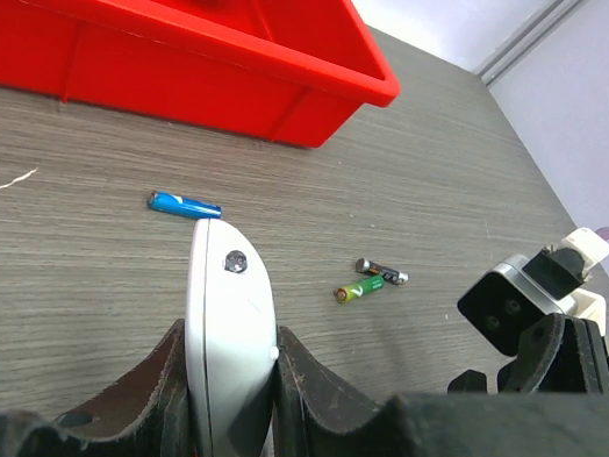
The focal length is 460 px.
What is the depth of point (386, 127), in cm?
46.3
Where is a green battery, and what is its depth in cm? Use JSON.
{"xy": [358, 290], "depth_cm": 30.0}
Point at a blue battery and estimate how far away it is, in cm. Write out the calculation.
Location: (165, 202)
Edge pixels: (148, 198), (220, 215)
Span in the image = sqrt((220 - 148)^2 + (215 - 198)^2) = 74 px
Real span: about 4.3 cm
Distance = focal length * real span / span in the image = 460 * 4.3 / 74 = 26.7 cm
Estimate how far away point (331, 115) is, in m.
0.328
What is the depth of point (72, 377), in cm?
19.4
